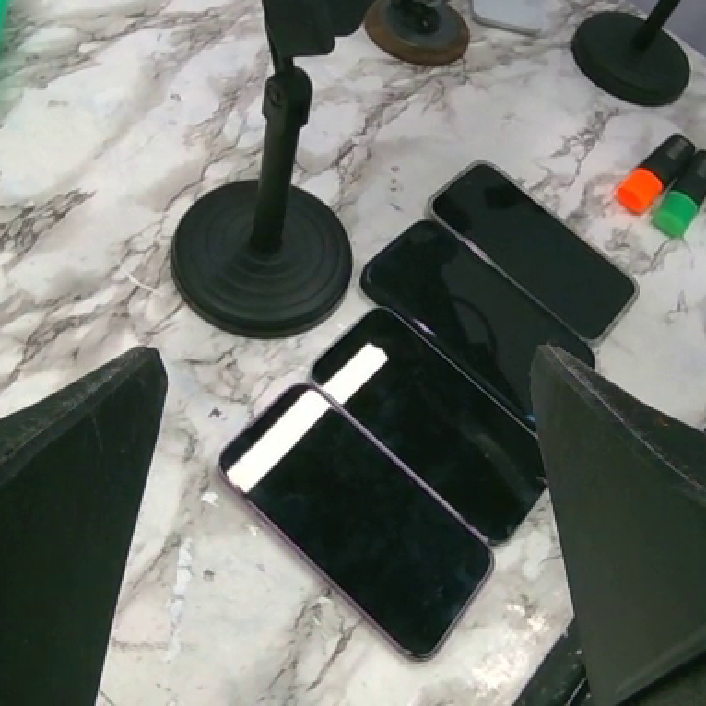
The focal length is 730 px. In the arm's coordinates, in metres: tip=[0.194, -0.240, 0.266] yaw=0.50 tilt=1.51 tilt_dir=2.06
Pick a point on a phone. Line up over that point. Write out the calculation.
Phone: at (351, 511)
Spot straight below the gripper: (256, 616)
Offset right in the picture ~ 0.043 m
Offset up in the picture ~ 0.050 m
Picture right, in the arm's axes = (cos(yaw), sin(yaw)) = (cos(0.50), sin(0.50)) = (0.878, 0.479)
Picture up, in the arm's axes = (-sin(yaw), cos(yaw)) = (-0.479, 0.878)
Move = offset right * picture right + offset up * picture up = 0.043 * (0.878, 0.479) + 0.050 * (-0.479, 0.878) = (0.014, 0.064) m
New position = tip + move = (0.194, -0.240) + (0.014, 0.064) = (0.208, -0.176) m
Length of the move = sqrt(0.014**2 + 0.064**2) = 0.066 m
Lined up before moving (within 0.02 m)? 0.066 >= 0.02, so no
